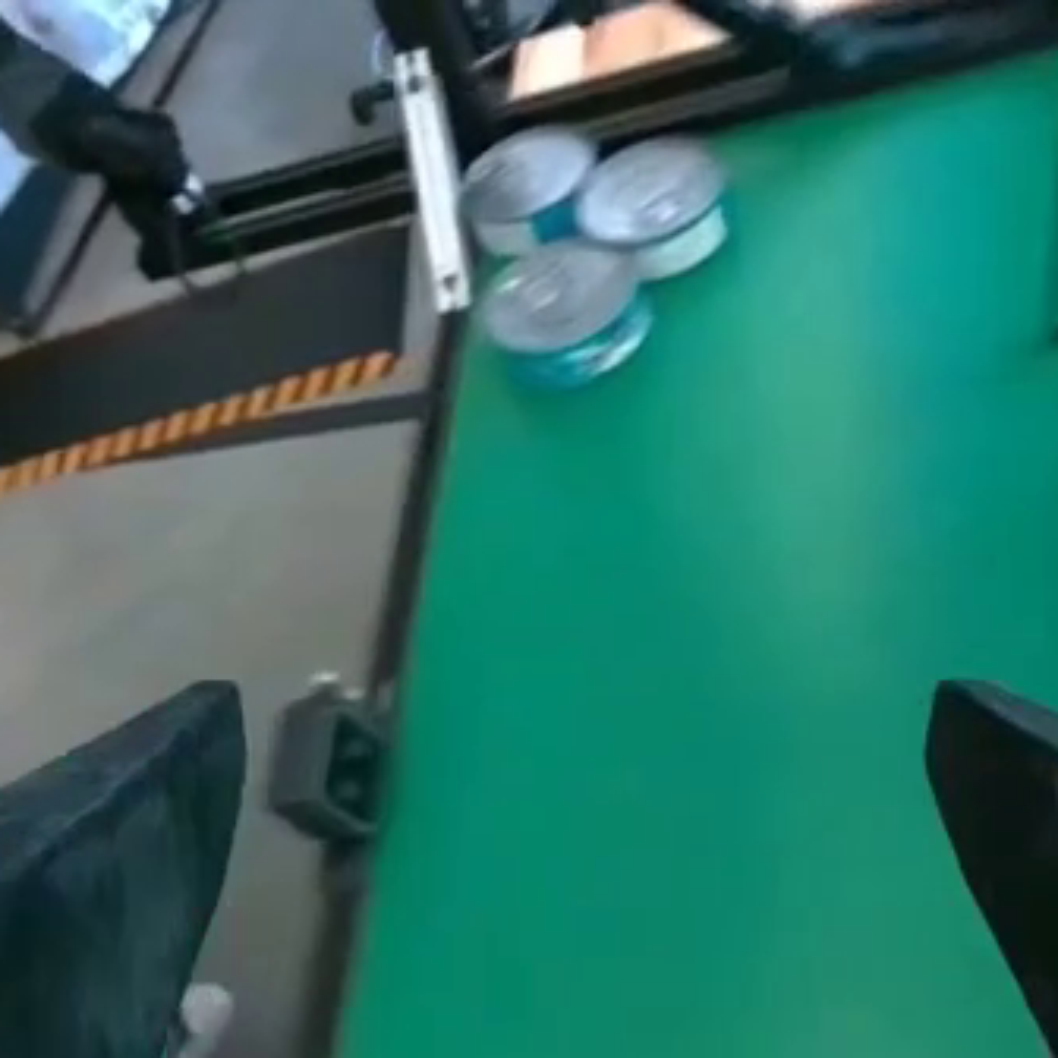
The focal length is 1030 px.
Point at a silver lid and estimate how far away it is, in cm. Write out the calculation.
Position in the image: (565, 288)
Endpoints: (490, 330), (628, 261)
Size in the image = sqrt((628 - 490)^2 + (330 - 261)^2) = 154 px
True size: about 8.3 cm
Depth = focal length * true size / size in the image = 1030 * 8.3 / 154 = 55.5 cm
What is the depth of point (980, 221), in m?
0.526
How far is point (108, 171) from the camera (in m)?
0.710
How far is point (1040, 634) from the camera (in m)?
0.395
